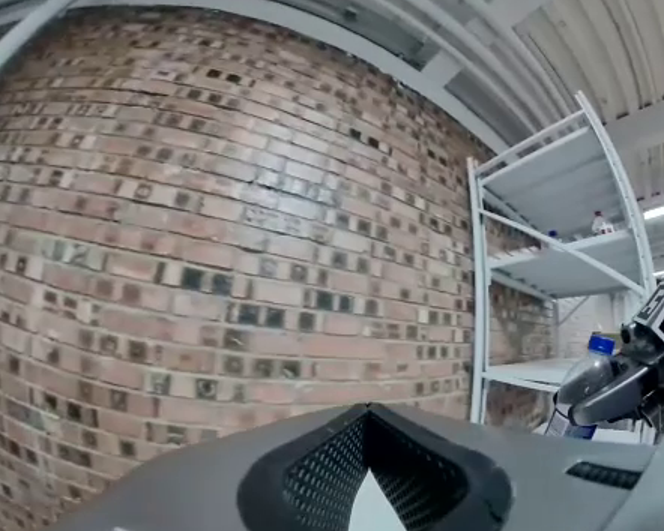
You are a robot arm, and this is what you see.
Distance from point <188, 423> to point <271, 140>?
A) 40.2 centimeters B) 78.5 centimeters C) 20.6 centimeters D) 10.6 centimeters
B
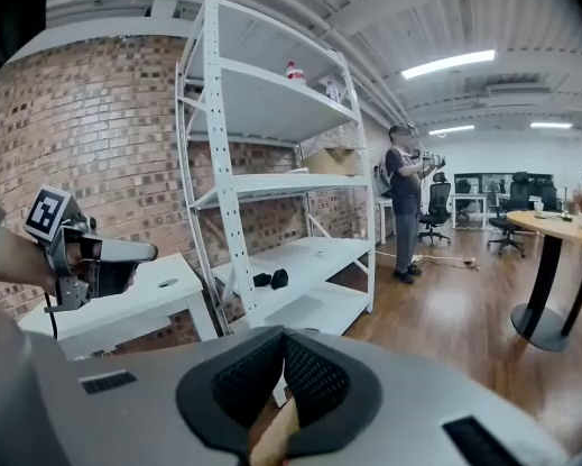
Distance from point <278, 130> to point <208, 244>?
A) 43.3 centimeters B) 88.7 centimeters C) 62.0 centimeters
B
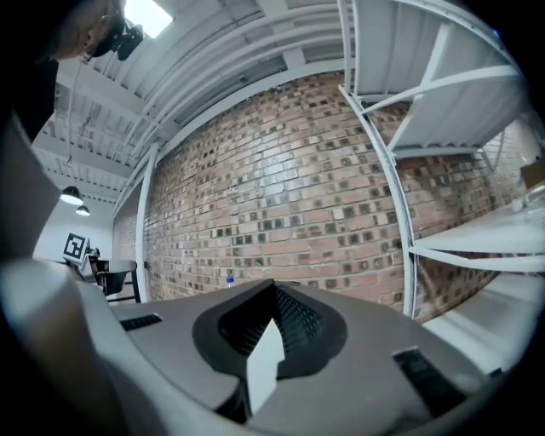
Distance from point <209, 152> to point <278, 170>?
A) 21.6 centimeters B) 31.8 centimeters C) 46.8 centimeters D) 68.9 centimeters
D
